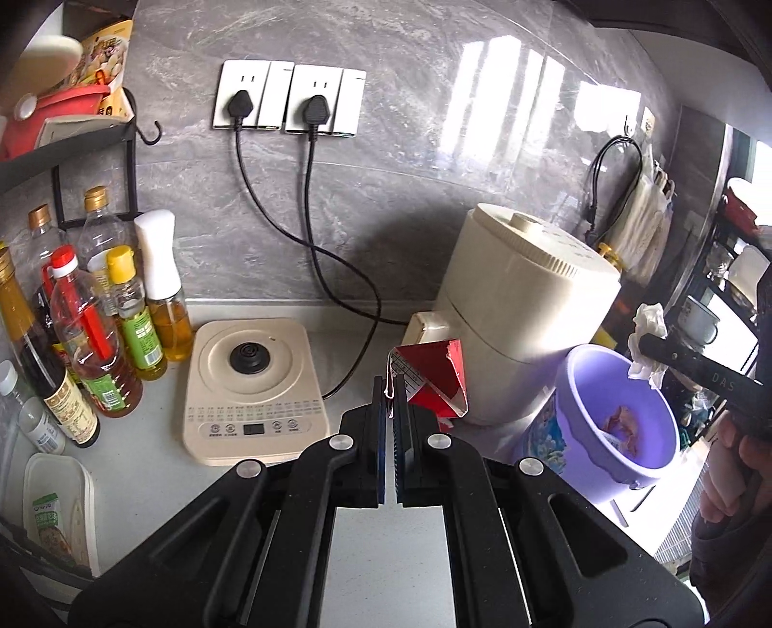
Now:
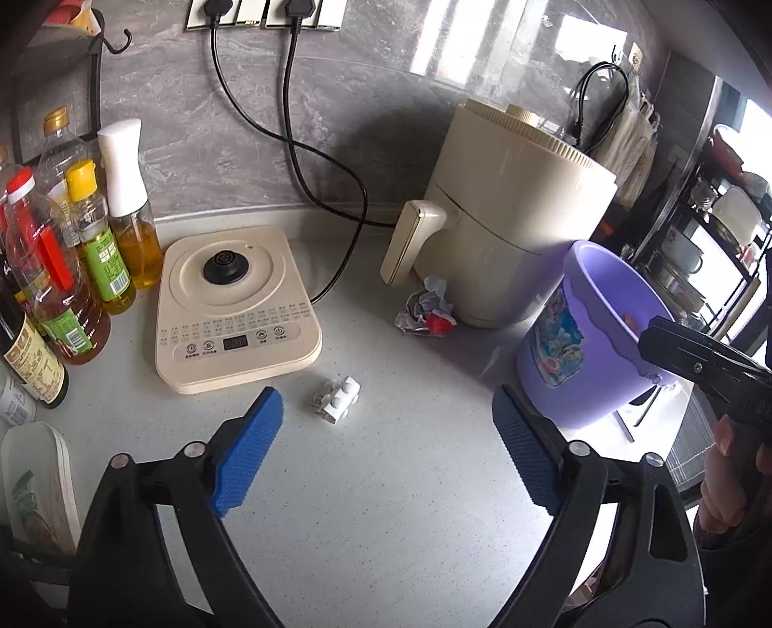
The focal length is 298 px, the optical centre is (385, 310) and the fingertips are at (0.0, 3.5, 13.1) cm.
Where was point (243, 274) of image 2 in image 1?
[264, 367]
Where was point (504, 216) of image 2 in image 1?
[501, 330]
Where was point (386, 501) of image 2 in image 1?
[371, 572]
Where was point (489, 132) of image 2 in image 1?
[493, 246]
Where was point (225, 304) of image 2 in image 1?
[247, 392]
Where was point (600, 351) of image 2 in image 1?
[580, 459]
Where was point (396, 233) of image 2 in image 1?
[403, 342]
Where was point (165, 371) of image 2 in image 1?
[191, 443]
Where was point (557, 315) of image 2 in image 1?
[546, 421]
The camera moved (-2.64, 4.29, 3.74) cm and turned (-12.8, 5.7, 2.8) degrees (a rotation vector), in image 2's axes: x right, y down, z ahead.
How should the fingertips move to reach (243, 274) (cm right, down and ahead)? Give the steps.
Match in image 1: (264, 367)
Lens distortion: too large to triangulate
Depth by eye ≈ 30.7 cm
Right of the camera ≈ -16.0 cm
Down from the camera ≈ -4.0 cm
Offset = (right, down, depth) - fingertips = (-16.0, -4.0, 30.7) - (0.0, 3.5, 13.1) = (-16.0, -7.5, 17.6) cm
Between the fingers? no
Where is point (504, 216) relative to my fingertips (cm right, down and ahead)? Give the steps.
Match in image 1: (501, 330)
Lens distortion: too large to triangulate
Depth by eye ≈ 27.2 cm
Right of the camera ≈ 12.0 cm
Down from the camera ≈ -9.4 cm
Offset = (right, down, depth) - fingertips = (12.0, -9.4, 27.2) - (0.0, 3.5, 13.1) = (12.0, -12.9, 14.1) cm
Between the fingers? no
